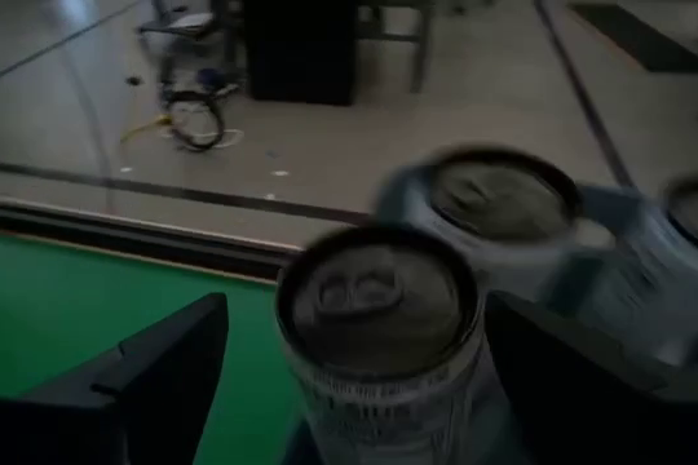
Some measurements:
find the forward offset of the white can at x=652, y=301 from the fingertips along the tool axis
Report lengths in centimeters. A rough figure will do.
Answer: 3cm
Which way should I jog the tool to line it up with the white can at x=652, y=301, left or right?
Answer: right
